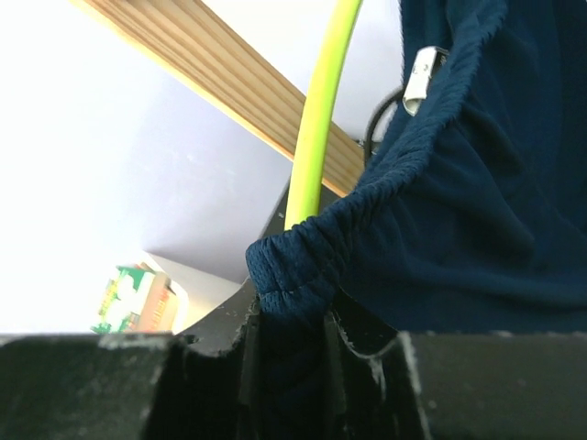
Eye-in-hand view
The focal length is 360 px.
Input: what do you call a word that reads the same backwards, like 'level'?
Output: It's called a palindrome.
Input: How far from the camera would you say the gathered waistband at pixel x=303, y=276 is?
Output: Approximately 9.3 centimetres.
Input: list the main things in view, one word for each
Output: garment, gripper, bar, wood, clip
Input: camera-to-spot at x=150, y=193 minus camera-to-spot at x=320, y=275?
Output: The spot at x=150, y=193 is farther by 65.5 centimetres.
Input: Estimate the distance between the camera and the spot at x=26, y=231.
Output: 64.5 centimetres, roughly.
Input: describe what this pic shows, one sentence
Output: A dark blue garment with a gathered edge is bunched at the gripper's black fingers, with a yellow-green bar, wooden strips and a white surface behind it.
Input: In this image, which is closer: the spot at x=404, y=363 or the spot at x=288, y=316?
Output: That would be the spot at x=404, y=363.
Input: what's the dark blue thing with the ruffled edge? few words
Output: a piece of clothing
